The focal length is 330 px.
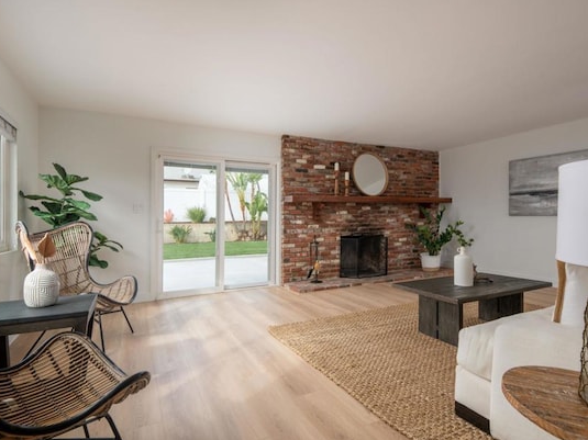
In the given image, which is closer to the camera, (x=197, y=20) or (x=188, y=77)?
(x=197, y=20)

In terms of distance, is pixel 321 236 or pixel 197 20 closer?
pixel 197 20

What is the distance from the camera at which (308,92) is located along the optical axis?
3.26 m

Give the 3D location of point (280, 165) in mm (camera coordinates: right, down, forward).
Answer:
(-193, -824, 4956)

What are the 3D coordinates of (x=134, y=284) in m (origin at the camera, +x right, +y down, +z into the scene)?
(-1.42, 0.58, 2.97)

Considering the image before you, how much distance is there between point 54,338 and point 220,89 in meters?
2.50

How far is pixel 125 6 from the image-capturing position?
1947mm

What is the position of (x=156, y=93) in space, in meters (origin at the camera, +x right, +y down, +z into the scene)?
(-1.36, -1.26, 3.31)

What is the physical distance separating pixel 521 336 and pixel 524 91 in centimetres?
288

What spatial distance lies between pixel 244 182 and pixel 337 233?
5.68 ft

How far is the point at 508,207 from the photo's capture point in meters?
5.11

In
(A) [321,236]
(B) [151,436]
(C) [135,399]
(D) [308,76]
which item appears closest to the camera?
(B) [151,436]

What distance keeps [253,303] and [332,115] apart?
2484 mm

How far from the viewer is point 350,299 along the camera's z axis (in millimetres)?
4175

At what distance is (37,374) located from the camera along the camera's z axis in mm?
1361

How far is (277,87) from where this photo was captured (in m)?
3.13

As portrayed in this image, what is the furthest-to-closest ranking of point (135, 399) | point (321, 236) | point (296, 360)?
point (321, 236), point (296, 360), point (135, 399)

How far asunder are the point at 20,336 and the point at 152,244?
1579mm

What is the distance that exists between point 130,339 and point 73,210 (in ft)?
4.70

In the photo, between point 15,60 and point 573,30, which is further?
point 15,60

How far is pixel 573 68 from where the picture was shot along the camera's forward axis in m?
2.71

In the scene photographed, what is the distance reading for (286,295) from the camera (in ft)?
14.5

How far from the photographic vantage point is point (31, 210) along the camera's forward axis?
10.5 ft
